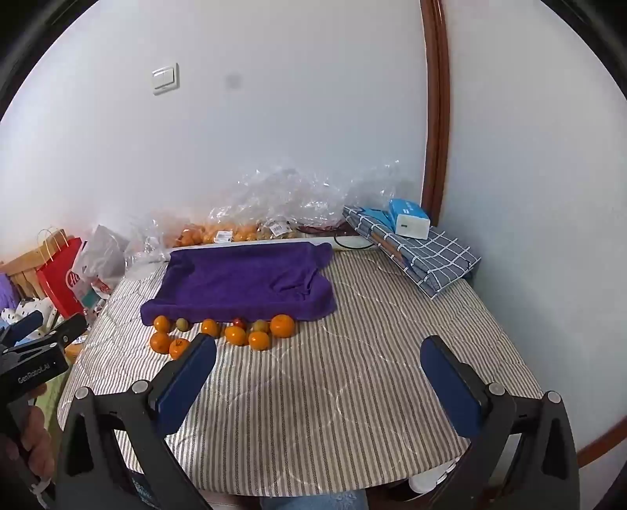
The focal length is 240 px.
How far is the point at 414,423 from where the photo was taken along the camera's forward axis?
25.1cm

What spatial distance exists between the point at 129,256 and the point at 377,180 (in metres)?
0.709

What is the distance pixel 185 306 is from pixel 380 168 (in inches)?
24.78

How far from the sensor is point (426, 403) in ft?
0.896

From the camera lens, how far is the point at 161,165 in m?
0.570

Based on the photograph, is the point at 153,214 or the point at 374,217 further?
the point at 153,214

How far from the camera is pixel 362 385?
1.010 feet

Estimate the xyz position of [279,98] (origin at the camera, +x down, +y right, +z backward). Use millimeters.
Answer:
(-453, -102, -531)

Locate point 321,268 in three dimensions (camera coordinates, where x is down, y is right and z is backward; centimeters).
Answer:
(0.4, 0.9, -54.1)

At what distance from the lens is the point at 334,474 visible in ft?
0.668

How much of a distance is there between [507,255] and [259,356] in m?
0.551

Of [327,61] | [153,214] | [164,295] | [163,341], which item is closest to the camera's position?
[163,341]

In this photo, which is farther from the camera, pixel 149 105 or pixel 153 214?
pixel 153 214

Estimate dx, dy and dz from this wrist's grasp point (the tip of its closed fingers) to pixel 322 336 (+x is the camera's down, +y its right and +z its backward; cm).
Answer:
(7.7, 0.7, -25.9)

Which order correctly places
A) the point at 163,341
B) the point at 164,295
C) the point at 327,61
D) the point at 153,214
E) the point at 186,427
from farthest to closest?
the point at 153,214
the point at 327,61
the point at 164,295
the point at 163,341
the point at 186,427

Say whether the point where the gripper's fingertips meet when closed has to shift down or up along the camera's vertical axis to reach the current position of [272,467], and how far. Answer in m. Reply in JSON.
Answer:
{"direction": "down", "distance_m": 0.203}

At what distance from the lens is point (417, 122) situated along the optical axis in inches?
23.59

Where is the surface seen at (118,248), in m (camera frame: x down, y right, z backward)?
(-0.060, -0.659, -0.594)

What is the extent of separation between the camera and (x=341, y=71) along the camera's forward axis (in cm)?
50.1

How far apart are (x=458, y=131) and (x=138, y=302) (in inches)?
37.20

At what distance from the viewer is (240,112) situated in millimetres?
536

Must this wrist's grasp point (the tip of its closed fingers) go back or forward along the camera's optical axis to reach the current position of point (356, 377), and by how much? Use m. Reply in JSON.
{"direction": "forward", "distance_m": 0.191}

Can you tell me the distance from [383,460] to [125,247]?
0.933m

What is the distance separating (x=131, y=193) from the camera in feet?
1.937

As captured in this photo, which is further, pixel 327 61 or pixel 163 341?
pixel 327 61

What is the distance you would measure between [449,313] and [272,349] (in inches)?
13.11

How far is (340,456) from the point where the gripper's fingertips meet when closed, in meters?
0.215
